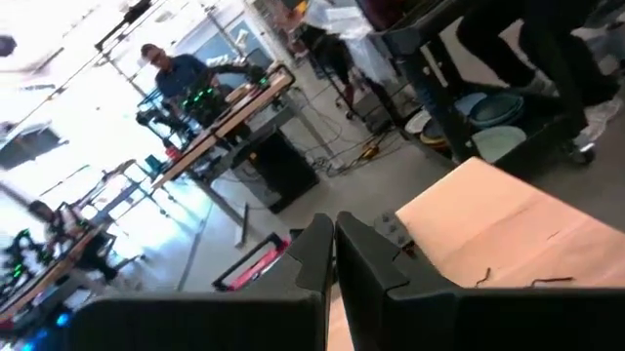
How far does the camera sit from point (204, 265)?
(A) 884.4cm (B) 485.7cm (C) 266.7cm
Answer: C
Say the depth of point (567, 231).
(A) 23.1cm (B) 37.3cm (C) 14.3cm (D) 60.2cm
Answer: A
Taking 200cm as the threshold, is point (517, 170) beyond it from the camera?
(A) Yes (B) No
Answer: B
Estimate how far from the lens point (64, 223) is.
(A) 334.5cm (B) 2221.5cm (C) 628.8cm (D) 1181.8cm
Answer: A
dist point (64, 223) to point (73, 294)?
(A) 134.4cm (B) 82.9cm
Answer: B
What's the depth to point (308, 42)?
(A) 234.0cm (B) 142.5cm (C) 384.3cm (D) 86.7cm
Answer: A
